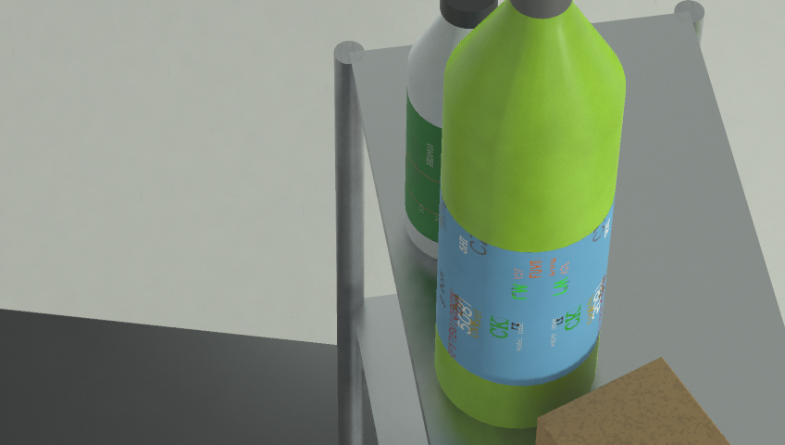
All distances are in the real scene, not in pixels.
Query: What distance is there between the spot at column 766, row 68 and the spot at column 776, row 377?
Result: around 5.8 ft
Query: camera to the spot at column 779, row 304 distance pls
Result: around 10.4 ft
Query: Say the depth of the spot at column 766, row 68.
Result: around 11.1 ft
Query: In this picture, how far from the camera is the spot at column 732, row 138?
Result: around 10.9 ft
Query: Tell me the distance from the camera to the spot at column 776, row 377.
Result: around 5.4 ft
